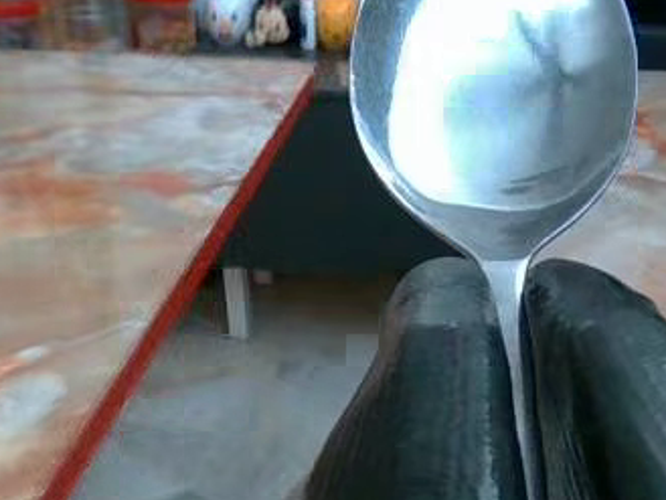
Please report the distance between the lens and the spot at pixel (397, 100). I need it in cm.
12.1
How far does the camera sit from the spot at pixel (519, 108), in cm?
11.8
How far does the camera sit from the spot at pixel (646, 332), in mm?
75
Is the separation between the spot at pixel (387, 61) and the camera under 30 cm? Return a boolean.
true
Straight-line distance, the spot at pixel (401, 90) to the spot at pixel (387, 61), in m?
0.005
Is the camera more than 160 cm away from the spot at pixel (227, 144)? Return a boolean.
false
